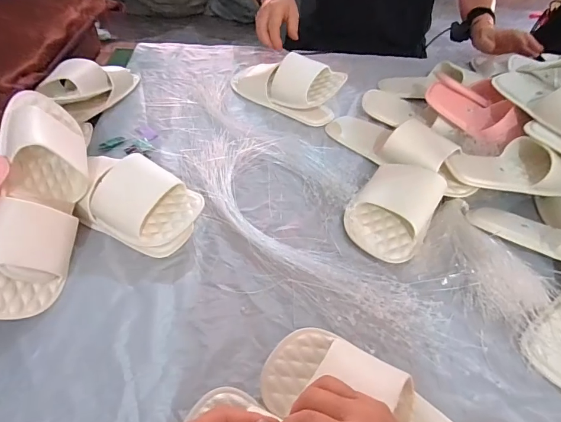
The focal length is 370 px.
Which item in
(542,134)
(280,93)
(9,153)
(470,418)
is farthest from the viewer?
(280,93)

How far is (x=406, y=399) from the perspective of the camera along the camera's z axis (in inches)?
14.20

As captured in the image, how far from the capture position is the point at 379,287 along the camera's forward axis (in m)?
0.44

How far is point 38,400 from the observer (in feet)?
1.16

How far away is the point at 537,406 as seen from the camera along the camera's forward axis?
373 mm

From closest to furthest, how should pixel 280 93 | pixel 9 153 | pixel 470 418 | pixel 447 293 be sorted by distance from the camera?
pixel 470 418 < pixel 9 153 < pixel 447 293 < pixel 280 93

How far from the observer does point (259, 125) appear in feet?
2.20

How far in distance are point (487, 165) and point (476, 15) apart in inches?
22.46

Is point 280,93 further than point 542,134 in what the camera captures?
Yes

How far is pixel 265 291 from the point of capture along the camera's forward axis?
44.1cm

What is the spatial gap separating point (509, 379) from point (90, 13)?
94.2 cm

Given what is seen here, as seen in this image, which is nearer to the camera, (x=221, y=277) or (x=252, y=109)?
(x=221, y=277)

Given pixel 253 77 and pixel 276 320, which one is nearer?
pixel 276 320

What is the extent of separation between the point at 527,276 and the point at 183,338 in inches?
15.72

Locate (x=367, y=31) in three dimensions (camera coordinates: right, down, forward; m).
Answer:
(0.234, -0.479, 1.001)

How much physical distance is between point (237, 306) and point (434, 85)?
20.95 inches

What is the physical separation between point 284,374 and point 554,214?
18.54 inches

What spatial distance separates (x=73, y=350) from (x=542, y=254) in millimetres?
545

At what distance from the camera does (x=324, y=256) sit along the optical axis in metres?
0.48

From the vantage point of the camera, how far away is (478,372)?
392 millimetres

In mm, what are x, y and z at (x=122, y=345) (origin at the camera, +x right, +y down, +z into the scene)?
(-165, 141, 390)

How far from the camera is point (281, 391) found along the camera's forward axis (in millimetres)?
358

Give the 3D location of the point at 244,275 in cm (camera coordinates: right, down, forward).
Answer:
(-4.4, 7.8, 45.6)
